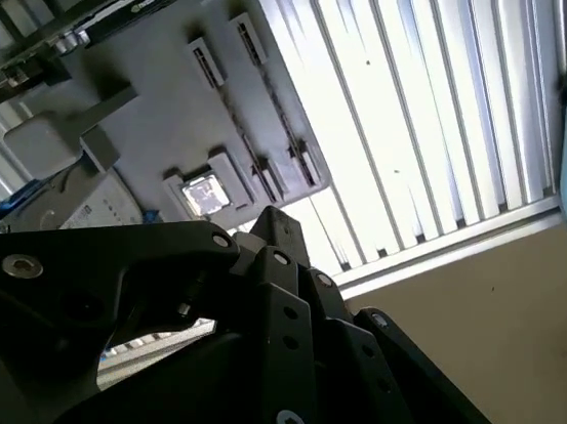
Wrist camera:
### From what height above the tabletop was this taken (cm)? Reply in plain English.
The camera is at 34.4 centimeters.

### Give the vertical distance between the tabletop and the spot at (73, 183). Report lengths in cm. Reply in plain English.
It's 6.4 centimeters up.

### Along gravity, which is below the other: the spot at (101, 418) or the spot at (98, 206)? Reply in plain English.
The spot at (98, 206) is lower.

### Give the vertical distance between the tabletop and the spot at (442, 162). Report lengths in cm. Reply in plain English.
Its height is 0.0 centimeters.

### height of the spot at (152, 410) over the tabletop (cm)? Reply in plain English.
Its height is 30.5 centimeters.

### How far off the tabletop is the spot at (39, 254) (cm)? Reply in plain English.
It's 28.1 centimeters up.

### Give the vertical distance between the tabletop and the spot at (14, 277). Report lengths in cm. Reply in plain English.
It's 28.9 centimeters up.

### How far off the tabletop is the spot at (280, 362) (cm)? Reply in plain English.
It's 29.3 centimeters up.

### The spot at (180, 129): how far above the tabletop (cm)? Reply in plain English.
Its height is 0.0 centimeters.

